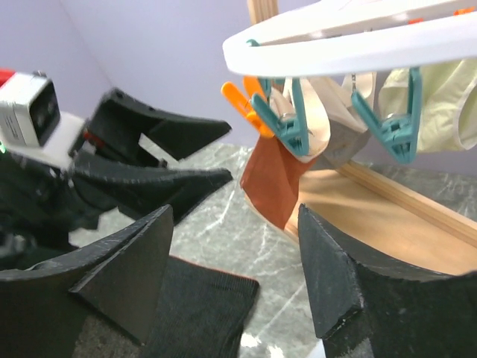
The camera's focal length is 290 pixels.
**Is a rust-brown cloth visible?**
Yes

